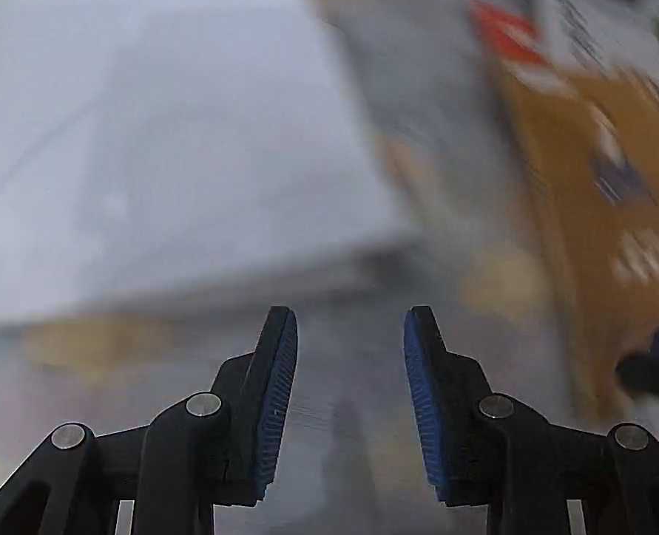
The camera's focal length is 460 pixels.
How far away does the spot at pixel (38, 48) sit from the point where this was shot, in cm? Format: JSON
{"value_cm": 16.4}
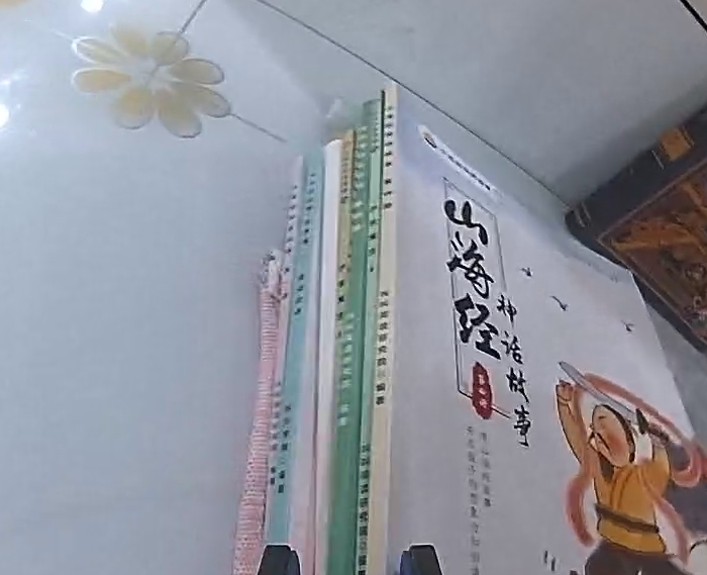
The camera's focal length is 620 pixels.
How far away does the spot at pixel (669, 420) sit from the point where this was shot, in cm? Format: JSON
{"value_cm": 24.2}
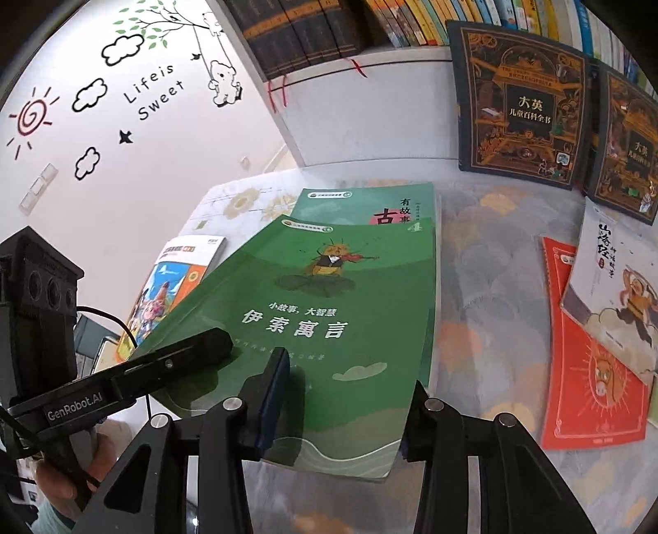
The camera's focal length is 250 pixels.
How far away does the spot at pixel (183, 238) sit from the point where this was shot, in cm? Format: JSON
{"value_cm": 43.1}
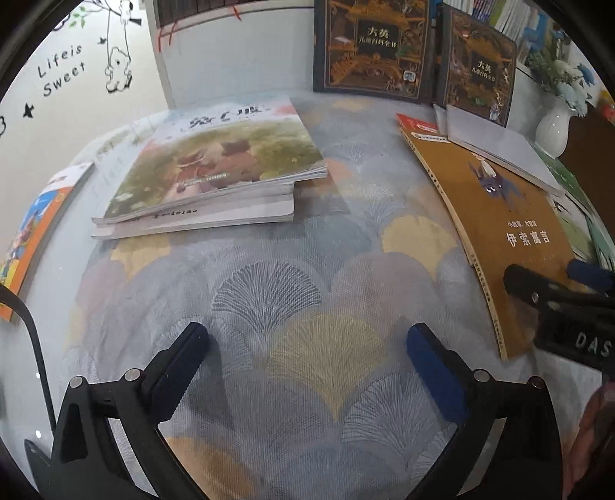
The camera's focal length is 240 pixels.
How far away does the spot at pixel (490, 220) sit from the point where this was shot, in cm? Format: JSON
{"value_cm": 13.7}
